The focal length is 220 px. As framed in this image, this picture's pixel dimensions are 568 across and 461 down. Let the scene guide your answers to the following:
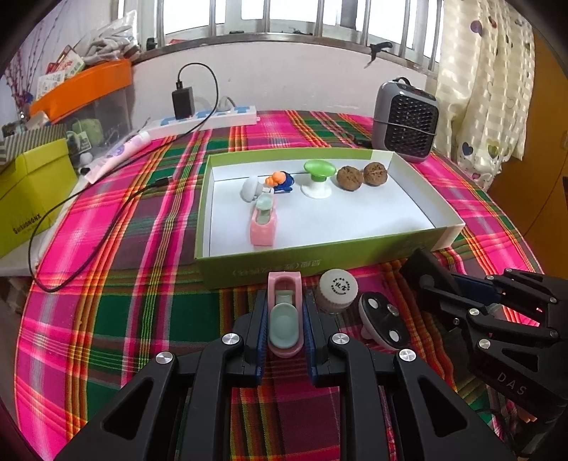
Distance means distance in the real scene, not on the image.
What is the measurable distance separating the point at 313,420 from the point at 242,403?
1.69 inches

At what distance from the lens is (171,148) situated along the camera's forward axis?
12.54 inches

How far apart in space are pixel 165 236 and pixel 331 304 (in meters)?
0.156

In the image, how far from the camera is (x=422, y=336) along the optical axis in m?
0.127

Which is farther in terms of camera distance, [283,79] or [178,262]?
[283,79]

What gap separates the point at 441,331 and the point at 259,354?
0.147 meters

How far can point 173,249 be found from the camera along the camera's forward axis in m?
0.174

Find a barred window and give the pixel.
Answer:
(284, 17)

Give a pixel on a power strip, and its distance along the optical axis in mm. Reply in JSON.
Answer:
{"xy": [228, 120], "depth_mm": 374}

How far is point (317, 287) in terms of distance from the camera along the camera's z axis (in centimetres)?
14.2

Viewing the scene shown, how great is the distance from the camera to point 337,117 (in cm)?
47.0

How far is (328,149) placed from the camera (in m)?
0.239

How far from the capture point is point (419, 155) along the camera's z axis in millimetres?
297

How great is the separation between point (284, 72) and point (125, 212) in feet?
1.682

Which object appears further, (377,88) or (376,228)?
(377,88)

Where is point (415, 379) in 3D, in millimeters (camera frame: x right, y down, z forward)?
(42, 45, 50)

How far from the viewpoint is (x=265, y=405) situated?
0.329ft

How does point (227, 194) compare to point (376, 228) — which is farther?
point (227, 194)

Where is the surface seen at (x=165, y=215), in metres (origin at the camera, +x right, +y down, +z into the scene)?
(-0.123, -0.027, 0.205)

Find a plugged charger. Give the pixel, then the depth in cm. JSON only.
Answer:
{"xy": [183, 103], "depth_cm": 34.2}
